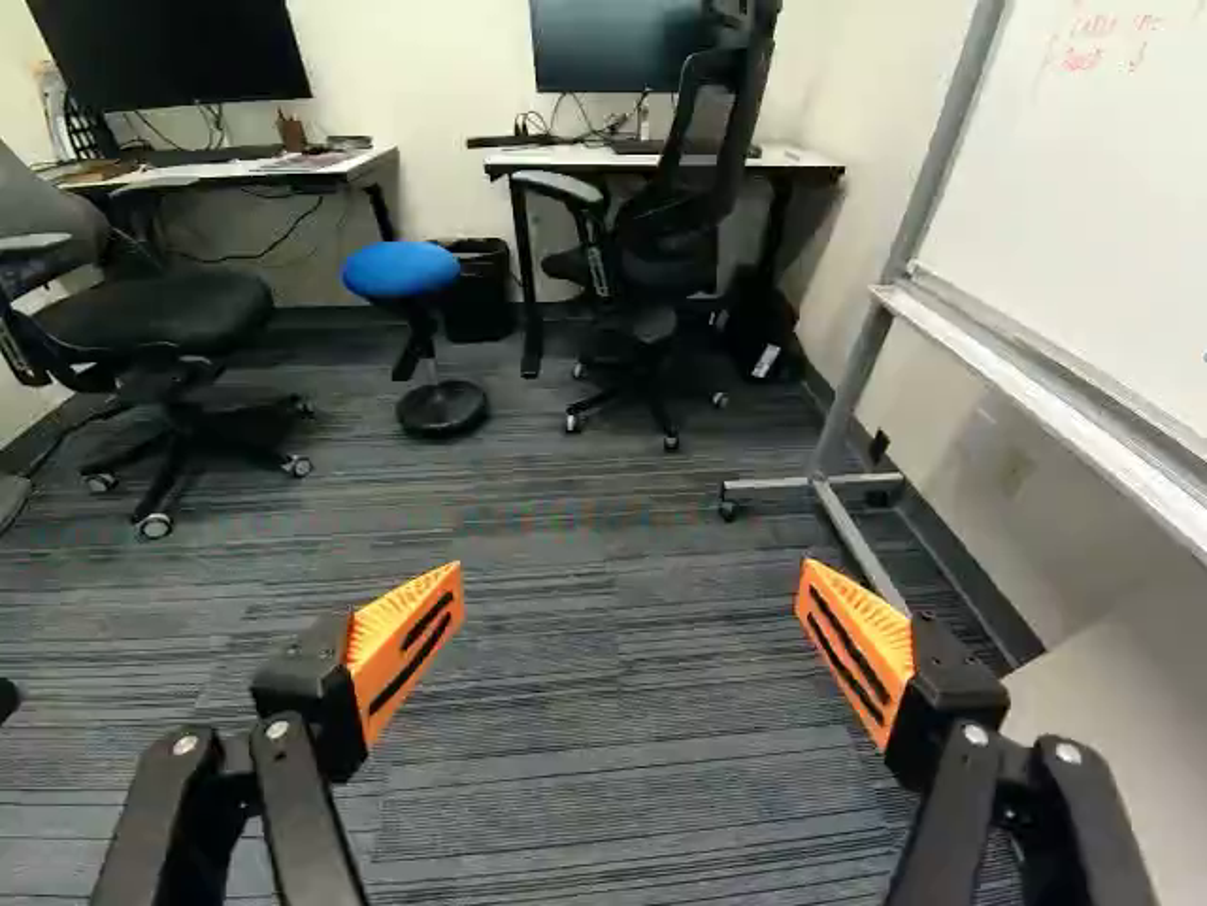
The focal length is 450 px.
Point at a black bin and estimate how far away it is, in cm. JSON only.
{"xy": [479, 291], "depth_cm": 203.1}
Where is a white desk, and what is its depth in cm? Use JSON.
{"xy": [793, 167], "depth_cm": 154.8}
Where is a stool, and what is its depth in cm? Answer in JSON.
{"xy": [398, 268], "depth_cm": 122.2}
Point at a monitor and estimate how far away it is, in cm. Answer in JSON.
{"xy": [632, 48], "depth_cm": 154.1}
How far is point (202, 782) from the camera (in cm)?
9.6
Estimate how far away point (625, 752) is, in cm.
86.6
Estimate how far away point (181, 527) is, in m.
1.270
